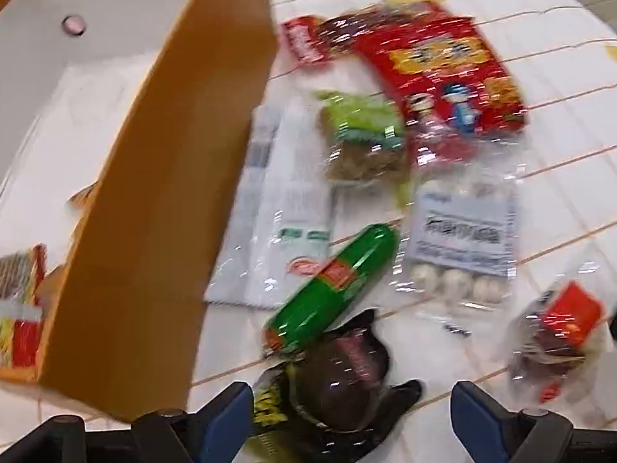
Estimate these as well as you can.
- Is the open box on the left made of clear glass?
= No, the box on the left is brown and opaque, like cardboard.
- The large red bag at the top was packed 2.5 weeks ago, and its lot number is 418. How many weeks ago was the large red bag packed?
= The large red bag was packed 2.5 weeks ago.
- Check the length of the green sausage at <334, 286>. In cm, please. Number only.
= 8.6
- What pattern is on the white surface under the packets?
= It has thin brownish lines crossing it in a grid.
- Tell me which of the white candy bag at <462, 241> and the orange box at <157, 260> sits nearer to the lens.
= orange box
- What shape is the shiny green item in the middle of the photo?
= A long tube with rounded ends
